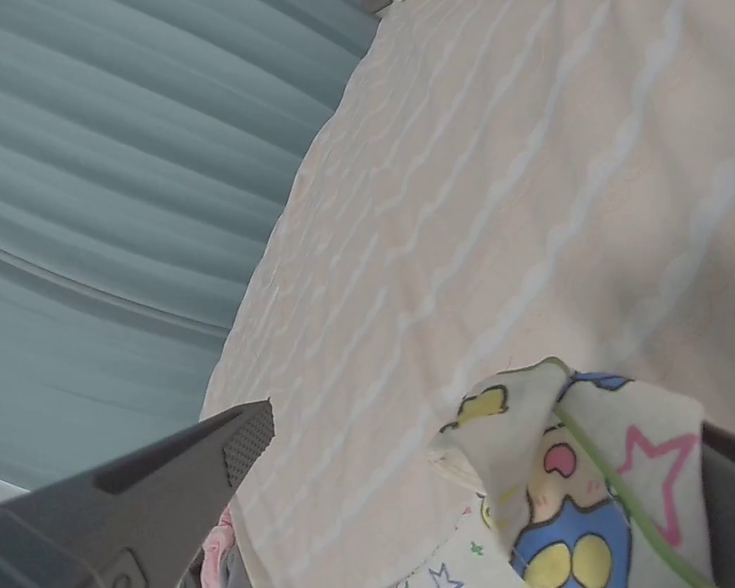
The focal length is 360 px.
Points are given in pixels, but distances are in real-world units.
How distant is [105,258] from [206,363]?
2.041 ft

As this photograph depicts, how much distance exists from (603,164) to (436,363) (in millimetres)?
186

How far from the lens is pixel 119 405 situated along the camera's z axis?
5.268 ft

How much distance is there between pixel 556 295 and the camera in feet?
0.640

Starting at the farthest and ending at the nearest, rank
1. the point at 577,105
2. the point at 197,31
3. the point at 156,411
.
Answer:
the point at 156,411 → the point at 197,31 → the point at 577,105

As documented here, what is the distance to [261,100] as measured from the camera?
1.100 metres

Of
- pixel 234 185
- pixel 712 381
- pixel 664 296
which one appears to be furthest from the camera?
pixel 234 185

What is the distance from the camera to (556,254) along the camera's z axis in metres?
0.200

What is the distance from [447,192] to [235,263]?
1.220 metres

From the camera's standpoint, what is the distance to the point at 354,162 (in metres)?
0.567

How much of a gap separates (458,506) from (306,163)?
0.837 meters

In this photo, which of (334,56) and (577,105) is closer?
(577,105)

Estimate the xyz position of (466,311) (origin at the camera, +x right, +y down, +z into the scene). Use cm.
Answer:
(7.2, 1.4, 26.4)

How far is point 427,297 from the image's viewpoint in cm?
31.0

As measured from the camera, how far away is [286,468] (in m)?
0.503

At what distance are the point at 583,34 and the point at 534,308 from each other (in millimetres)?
216

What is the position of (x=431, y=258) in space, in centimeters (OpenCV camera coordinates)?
(5.6, -3.1, 32.0)

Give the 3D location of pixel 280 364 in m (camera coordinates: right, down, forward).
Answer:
(-0.149, 0.122, 0.633)

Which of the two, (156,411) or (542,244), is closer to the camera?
(542,244)

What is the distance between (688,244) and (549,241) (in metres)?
0.087

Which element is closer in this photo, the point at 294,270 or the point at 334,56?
the point at 294,270

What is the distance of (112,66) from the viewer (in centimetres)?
90.7

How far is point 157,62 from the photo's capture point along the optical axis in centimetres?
94.2
